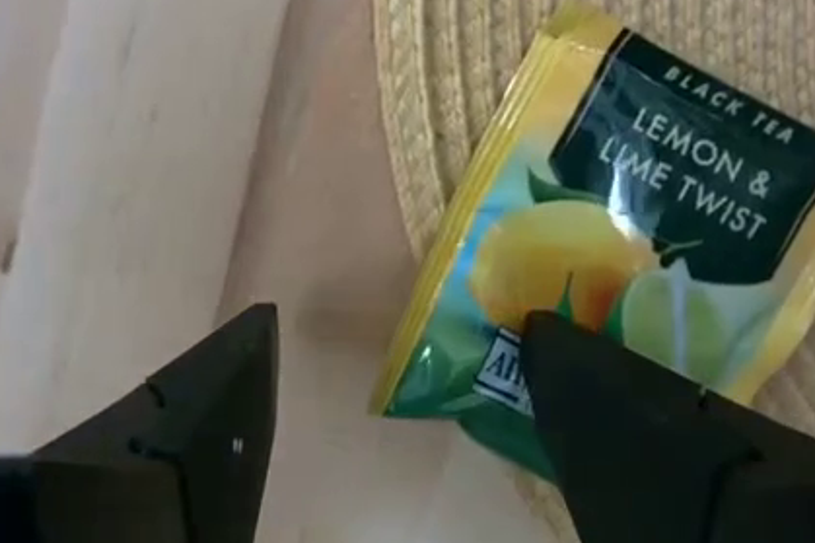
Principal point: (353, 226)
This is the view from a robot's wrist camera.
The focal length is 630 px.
Prompt: camera frame is x right, y down, z forward. where is the dark label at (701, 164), in cm?
Response: (5.4, -1.0, 9.7)

Prompt: camera frame is x right, y down, z forward. where is the yellow-green tea sachet, in cm?
Response: (4.8, -0.2, 9.8)

